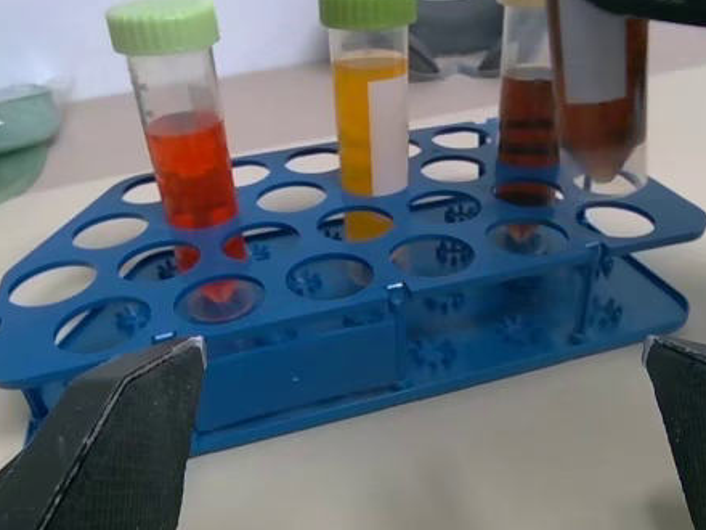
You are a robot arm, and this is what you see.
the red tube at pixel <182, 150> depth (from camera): 22 centimeters
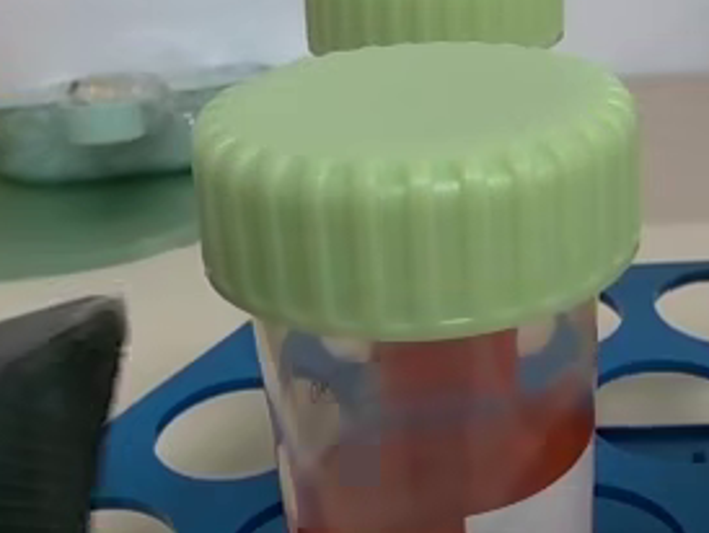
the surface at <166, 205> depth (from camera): 40 centimeters
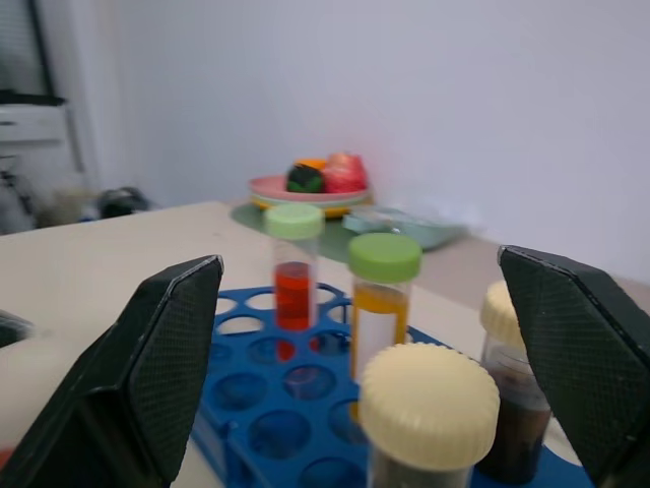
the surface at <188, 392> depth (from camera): 8 centimeters
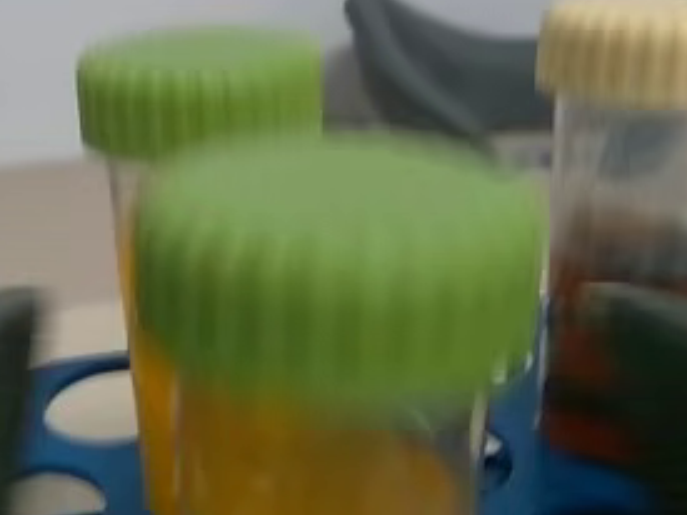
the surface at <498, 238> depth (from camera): 8 centimeters
